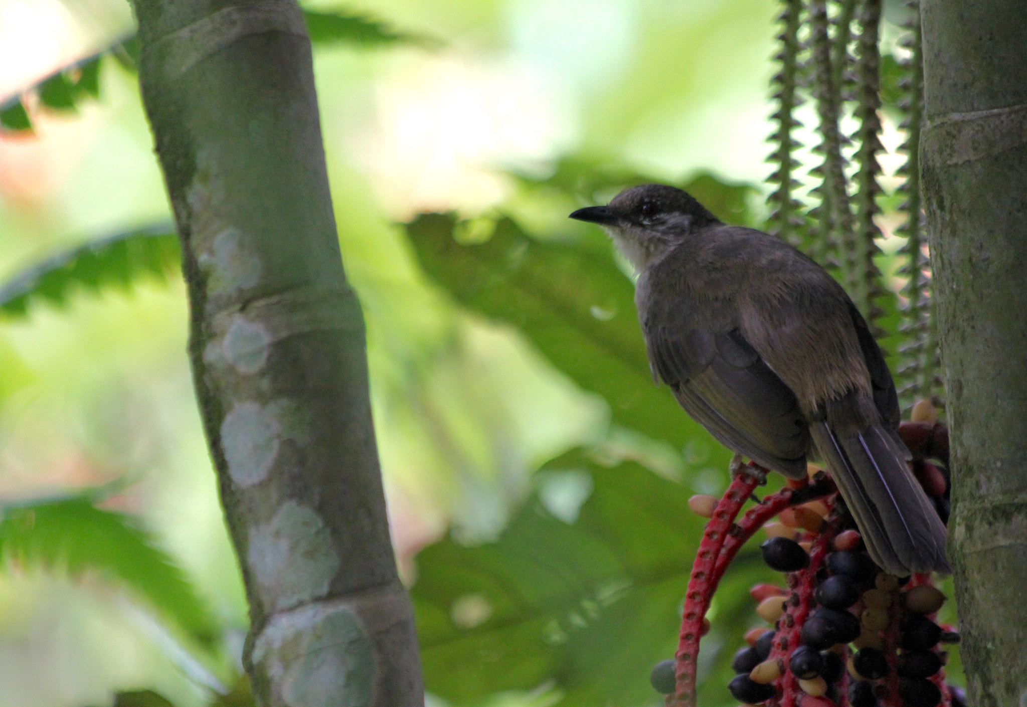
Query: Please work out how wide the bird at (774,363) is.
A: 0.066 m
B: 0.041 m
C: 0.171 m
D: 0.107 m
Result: A
